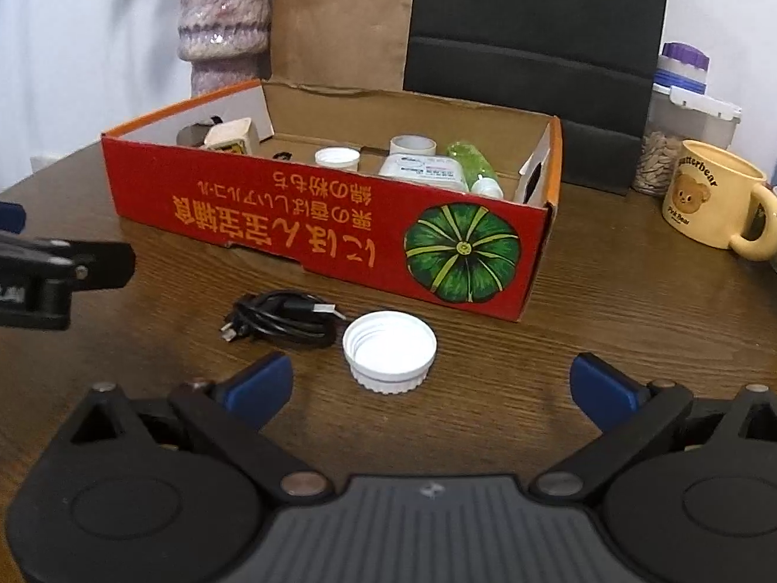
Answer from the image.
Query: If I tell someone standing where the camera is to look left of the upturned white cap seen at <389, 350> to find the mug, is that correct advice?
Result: No.
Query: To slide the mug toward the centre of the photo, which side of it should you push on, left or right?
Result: Right.
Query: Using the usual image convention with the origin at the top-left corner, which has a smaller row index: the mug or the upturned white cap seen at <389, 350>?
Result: The mug.
